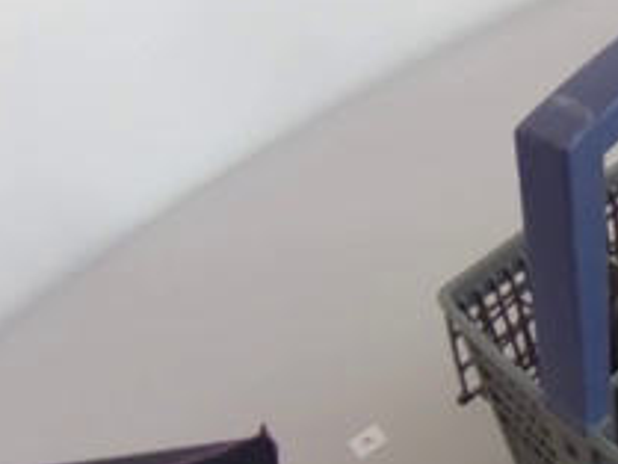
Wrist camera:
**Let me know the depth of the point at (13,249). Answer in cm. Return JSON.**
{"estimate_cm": 61.5}

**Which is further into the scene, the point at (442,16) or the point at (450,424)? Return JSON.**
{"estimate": "point at (442,16)"}

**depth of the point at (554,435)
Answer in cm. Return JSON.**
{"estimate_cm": 19.8}

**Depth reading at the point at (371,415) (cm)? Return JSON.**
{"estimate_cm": 35.6}

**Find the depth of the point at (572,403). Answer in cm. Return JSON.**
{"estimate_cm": 17.4}

